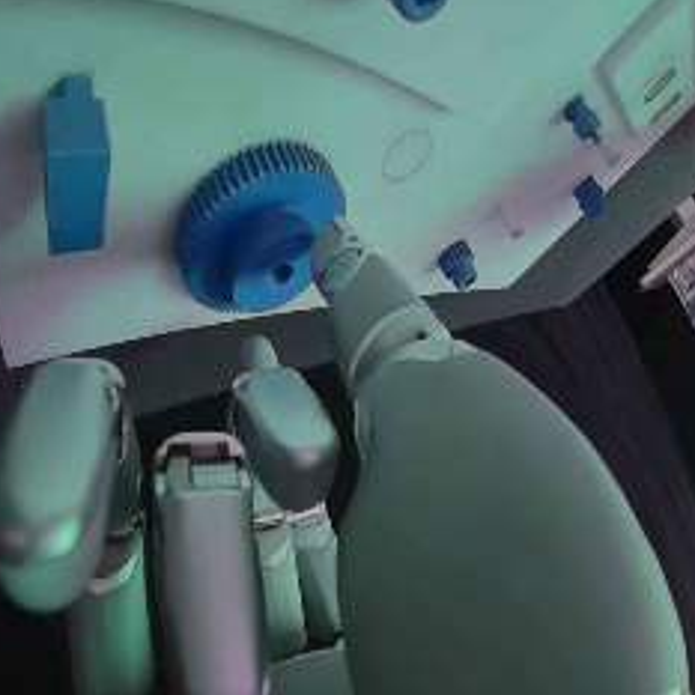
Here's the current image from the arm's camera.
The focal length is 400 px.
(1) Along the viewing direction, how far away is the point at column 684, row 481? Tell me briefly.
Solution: The distance between the lens and the point at column 684, row 481 is 183.4 cm.
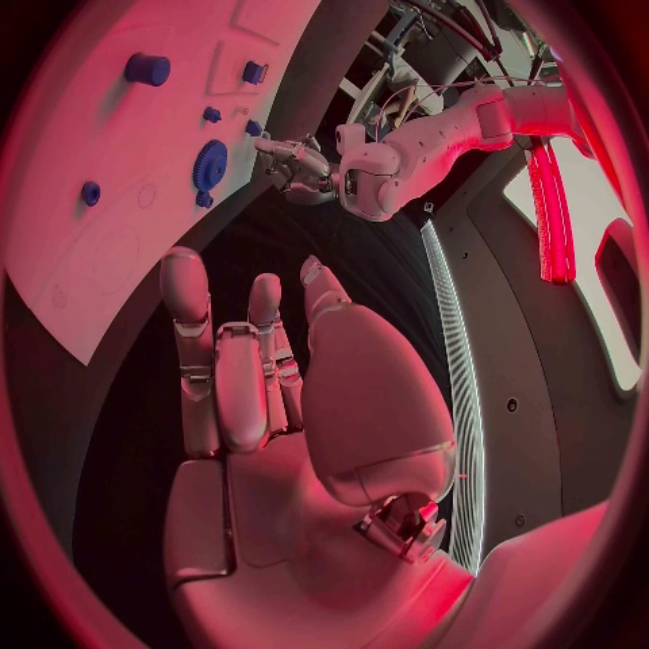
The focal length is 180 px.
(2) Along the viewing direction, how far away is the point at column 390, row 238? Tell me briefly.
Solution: The distance between the lens and the point at column 390, row 238 is 164.2 cm.
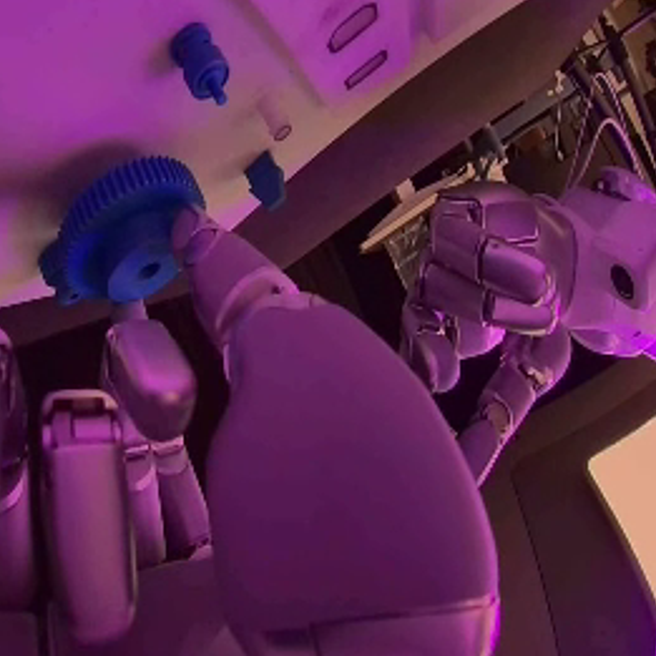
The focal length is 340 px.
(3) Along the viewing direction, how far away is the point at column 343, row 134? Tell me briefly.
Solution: The distance between the lens and the point at column 343, row 134 is 24.3 cm.
